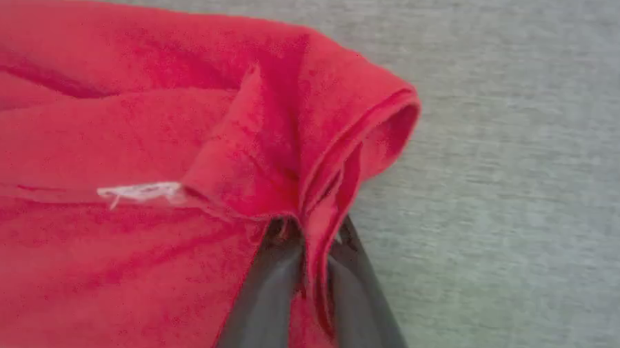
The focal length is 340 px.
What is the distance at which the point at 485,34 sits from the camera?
0.293 ft

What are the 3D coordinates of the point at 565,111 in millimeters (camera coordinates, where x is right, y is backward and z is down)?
(67, -90, -17)

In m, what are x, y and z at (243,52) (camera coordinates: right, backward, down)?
(-0.017, -0.088, -0.032)

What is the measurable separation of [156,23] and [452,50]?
0.080m

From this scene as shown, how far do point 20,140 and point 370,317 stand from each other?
11.0 centimetres

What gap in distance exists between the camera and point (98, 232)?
0.104 m

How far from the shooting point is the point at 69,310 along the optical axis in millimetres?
111

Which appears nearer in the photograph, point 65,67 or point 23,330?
point 65,67

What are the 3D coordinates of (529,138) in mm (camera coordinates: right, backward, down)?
(58, -92, -10)

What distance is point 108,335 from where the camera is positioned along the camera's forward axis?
0.367ft

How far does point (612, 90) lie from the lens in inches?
3.48

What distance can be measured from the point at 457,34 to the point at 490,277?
2.67 inches

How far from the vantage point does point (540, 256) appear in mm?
96

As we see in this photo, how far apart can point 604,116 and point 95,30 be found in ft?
0.459

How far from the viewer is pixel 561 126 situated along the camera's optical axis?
3.56 inches

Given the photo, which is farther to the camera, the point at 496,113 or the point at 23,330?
the point at 23,330

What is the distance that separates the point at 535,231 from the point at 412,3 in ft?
0.231

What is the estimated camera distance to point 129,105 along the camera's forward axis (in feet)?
0.303

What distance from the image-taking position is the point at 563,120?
3.55 inches
